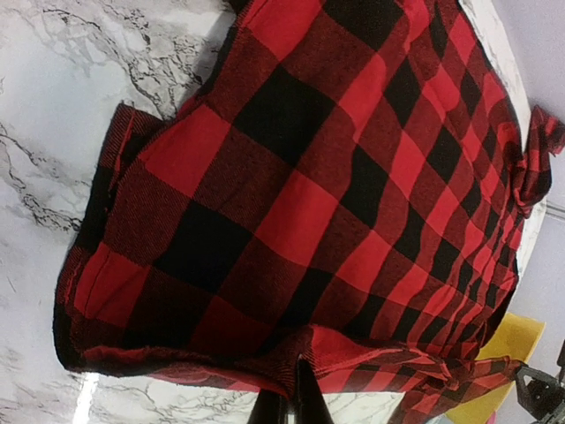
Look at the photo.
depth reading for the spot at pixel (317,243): 16.7 cm
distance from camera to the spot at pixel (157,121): 11.9 cm
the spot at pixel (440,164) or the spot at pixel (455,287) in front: the spot at pixel (440,164)
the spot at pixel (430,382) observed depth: 33.0 cm
